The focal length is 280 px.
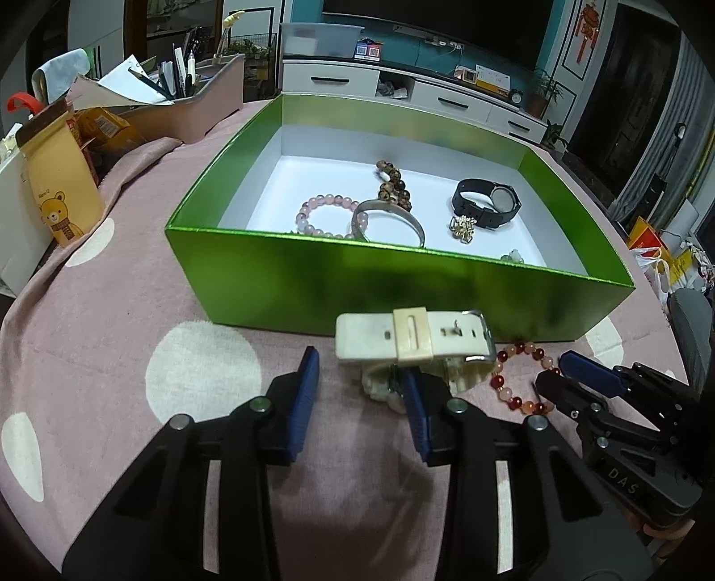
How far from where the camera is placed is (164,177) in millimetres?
227

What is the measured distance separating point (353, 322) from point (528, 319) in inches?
4.26

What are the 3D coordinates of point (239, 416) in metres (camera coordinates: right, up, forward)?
(-0.035, -0.039, 0.069)

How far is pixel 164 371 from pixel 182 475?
0.099m

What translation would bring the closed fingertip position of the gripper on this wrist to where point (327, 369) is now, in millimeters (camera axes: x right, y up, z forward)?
(-15, -11, 10)

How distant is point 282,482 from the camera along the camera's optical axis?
0.328ft

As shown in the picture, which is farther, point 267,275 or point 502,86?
point 502,86

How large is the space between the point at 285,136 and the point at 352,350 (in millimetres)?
240

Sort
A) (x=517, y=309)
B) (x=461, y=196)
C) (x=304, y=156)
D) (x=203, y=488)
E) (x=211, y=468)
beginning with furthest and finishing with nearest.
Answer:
(x=304, y=156), (x=461, y=196), (x=517, y=309), (x=211, y=468), (x=203, y=488)

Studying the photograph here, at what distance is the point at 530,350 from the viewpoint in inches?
6.30

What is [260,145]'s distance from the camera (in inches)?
7.44

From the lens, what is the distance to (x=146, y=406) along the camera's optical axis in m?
0.105

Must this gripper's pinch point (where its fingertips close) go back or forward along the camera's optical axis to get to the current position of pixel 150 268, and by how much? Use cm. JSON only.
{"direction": "forward", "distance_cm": 2.8}

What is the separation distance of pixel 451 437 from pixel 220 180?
15.7 cm

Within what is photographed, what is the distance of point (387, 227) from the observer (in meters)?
0.214

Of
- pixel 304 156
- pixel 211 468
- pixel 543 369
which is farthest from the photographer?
pixel 304 156

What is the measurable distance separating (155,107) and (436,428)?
1.298 ft

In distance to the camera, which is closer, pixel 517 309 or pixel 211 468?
pixel 211 468

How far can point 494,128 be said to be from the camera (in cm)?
163.5

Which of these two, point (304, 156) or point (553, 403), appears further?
point (304, 156)

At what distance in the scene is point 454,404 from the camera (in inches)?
2.98

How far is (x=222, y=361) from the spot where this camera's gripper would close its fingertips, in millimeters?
73

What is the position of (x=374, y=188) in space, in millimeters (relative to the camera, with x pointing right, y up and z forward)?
(16, 89, 246)

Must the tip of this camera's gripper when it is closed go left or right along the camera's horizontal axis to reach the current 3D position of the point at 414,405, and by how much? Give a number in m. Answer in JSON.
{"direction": "right", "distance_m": 0.019}

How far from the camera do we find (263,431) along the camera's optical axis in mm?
68

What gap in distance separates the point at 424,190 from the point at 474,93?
6.010ft

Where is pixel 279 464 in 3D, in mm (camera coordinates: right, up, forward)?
(-22, -51, 63)
